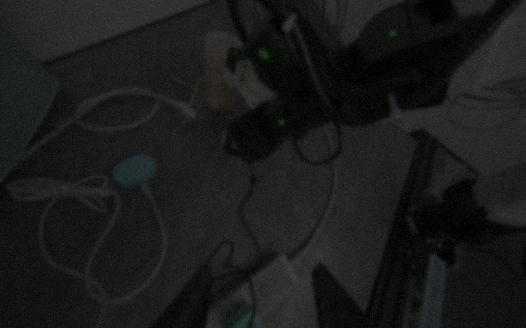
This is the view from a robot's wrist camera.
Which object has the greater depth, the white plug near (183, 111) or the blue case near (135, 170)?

The white plug.

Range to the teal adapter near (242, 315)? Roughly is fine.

Around 23 cm.

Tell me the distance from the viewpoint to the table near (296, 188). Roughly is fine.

Around 37 cm.

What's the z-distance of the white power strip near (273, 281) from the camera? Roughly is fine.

Around 27 cm.

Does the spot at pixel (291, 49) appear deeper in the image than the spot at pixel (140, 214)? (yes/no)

No.

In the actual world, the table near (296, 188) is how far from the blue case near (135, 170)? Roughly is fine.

Around 28 cm.

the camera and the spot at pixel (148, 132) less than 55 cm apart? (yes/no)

Yes.

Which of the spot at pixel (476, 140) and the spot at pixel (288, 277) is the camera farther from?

The spot at pixel (476, 140).

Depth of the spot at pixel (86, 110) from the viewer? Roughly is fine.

Around 32 cm.

